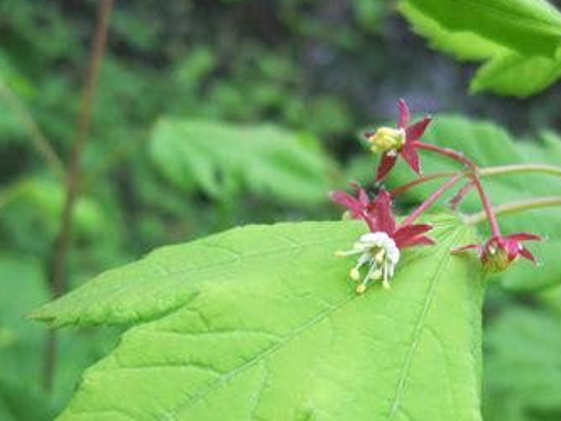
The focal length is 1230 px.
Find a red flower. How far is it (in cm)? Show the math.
Position in the image: (384, 242)
Edges: (357, 289), (389, 195)
Size in the image = √((389 - 357)² + (289 - 195)²) = 99 px
Real size ≈ 1.3 cm
Distance = focal length × real size / size in the image = 1230 × 1.3 / 99 = 16.2 cm
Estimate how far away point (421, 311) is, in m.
0.159
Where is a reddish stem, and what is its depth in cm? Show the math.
Position in the image: (431, 198)
Edges: (403, 225), (462, 174)
Size in the image = √((462 - 403)² + (225 - 174)²) = 78 px
Real size ≈ 1.1 cm
Distance = focal length × real size / size in the image = 1230 × 1.1 / 78 = 17.3 cm
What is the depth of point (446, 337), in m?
0.157
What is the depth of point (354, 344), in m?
0.155
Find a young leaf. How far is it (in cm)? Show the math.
Position in the image: (239, 161)
Edges: (151, 144), (328, 176)
Size in the image = √((328 - 151)² + (176 - 144)²) = 180 px
Real size ≈ 4.7 cm
Distance = focal length × real size / size in the image = 1230 × 4.7 / 180 = 32.1 cm
